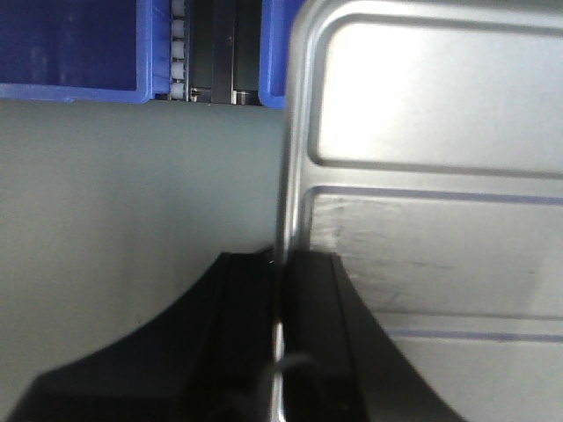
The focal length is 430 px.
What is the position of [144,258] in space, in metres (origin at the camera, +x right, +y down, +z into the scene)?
(-0.272, 0.143, 0.937)

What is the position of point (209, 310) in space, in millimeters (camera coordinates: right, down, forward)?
(-12, 22, 83)

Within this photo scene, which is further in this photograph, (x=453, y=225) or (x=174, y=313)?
(x=453, y=225)

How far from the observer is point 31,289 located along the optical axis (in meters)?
0.938

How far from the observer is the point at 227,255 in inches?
4.42

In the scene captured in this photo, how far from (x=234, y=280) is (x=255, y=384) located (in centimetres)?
3.1

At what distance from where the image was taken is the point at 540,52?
115 mm

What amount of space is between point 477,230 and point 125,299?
3.037 ft

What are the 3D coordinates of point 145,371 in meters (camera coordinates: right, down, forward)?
(-0.017, 0.025, 0.061)

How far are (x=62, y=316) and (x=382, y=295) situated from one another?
976 mm

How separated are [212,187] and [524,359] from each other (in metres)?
0.824

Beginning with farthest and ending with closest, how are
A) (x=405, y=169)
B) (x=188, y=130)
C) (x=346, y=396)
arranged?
(x=188, y=130) > (x=405, y=169) > (x=346, y=396)

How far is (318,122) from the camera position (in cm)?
11.6

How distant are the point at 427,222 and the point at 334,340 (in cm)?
5.9

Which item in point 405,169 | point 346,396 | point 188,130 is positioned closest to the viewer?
point 346,396

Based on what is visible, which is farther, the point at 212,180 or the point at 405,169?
the point at 212,180

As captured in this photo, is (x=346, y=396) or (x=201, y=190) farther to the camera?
(x=201, y=190)

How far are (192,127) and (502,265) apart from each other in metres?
0.838

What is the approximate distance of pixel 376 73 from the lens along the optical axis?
4.51 inches

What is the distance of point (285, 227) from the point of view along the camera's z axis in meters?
0.118

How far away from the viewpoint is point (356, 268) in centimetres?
12.4

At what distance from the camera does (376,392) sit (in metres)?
0.062

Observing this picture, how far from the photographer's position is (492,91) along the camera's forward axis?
11.7 centimetres
